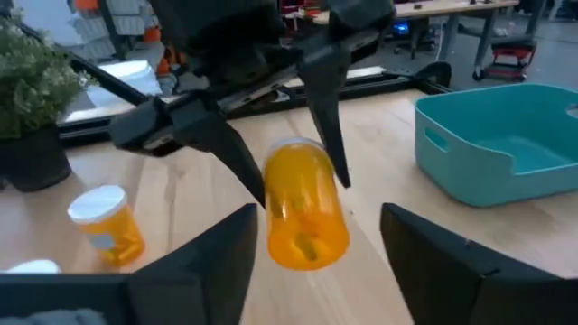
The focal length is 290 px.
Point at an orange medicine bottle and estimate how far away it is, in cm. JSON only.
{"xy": [308, 237], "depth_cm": 13.3}
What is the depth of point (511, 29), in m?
3.104
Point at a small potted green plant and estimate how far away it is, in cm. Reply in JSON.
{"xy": [41, 84], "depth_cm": 31.7}
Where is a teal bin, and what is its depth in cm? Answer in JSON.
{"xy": [497, 134], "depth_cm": 41.3}
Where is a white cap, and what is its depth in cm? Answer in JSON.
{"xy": [99, 203], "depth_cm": 25.1}
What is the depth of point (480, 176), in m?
0.283
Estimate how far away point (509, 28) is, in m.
3.095
